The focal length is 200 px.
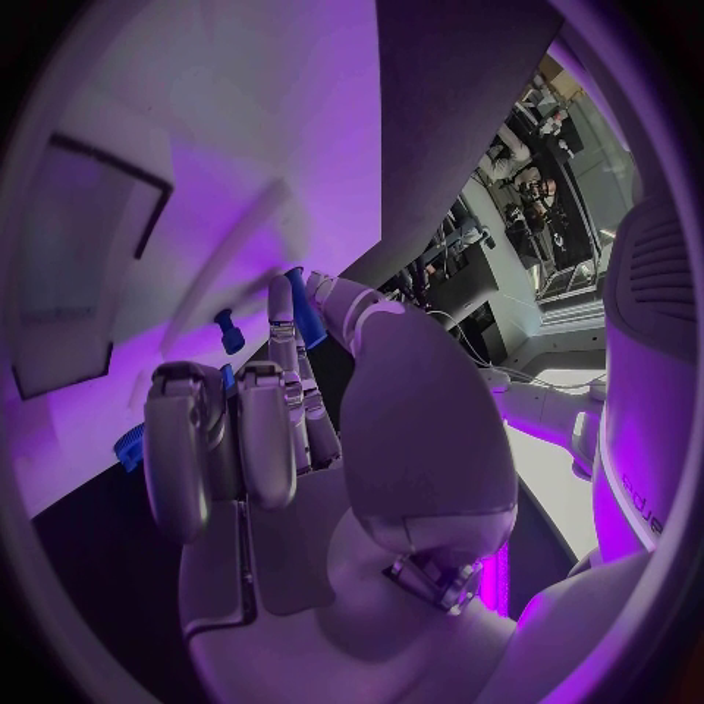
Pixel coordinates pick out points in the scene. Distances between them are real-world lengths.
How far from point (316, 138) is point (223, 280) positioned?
69 millimetres

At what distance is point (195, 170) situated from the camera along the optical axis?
39 mm

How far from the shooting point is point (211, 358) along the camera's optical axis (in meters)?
0.151

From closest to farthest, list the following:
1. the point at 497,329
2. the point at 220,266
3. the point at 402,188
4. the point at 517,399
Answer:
the point at 220,266 → the point at 402,188 → the point at 517,399 → the point at 497,329

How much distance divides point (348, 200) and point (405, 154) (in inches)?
1.89

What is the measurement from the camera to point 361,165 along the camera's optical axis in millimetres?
90

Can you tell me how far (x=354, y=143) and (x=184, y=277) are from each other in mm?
91

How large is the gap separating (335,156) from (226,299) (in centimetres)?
8.6

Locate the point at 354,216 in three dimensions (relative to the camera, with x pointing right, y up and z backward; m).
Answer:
(0.005, 0.080, -0.133)

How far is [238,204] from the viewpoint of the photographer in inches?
2.43

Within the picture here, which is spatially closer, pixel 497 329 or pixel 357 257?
pixel 357 257

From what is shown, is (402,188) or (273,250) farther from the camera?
(402,188)

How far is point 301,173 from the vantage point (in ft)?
0.235

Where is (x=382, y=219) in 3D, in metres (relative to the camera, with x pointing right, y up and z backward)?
(0.034, 0.103, -0.174)

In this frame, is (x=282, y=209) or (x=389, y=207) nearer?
(x=282, y=209)

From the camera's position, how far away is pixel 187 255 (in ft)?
0.198

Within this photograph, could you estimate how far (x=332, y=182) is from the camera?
89mm

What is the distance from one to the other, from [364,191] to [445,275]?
1.460m

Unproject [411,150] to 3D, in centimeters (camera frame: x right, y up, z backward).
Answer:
(4.3, 10.8, -10.2)

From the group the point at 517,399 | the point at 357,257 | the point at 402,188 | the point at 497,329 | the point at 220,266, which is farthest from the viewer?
the point at 497,329

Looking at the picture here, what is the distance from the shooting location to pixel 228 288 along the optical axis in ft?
0.313

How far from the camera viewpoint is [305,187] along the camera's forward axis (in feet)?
0.263
